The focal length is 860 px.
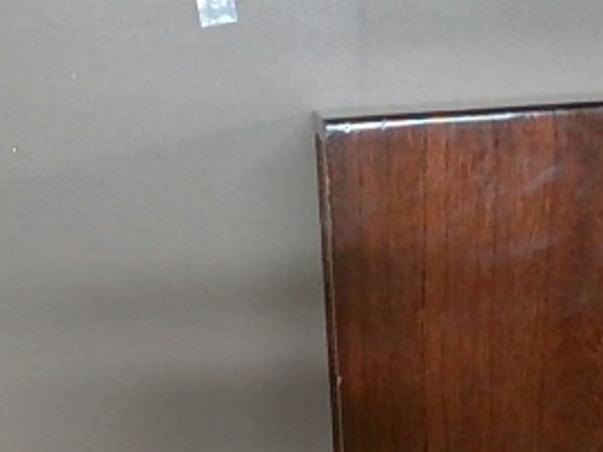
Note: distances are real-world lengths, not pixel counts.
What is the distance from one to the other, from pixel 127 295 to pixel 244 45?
185 millimetres

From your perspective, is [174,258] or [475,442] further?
[174,258]

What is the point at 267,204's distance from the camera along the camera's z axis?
572mm

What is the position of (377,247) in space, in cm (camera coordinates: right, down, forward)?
(3.2, 0.9, 36.6)

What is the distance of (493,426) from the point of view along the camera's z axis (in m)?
0.379

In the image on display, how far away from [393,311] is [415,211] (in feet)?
0.144

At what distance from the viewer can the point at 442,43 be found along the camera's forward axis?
0.562m

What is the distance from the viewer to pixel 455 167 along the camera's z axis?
0.362m

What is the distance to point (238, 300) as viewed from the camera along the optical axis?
580 mm

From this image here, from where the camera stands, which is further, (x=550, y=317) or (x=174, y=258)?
(x=174, y=258)

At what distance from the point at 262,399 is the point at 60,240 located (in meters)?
0.175

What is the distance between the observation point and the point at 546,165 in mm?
363

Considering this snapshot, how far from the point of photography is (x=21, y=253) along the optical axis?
57.3 cm

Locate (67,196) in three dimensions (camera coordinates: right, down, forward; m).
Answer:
(-0.157, -0.020, 0.568)

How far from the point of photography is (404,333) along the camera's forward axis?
1.220 ft

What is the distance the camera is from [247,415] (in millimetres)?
591

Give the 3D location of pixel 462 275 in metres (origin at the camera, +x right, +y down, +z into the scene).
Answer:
(0.068, 0.021, 0.369)

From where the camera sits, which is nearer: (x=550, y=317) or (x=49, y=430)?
(x=550, y=317)

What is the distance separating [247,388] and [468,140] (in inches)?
11.48

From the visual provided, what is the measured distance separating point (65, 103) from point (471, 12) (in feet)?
0.889
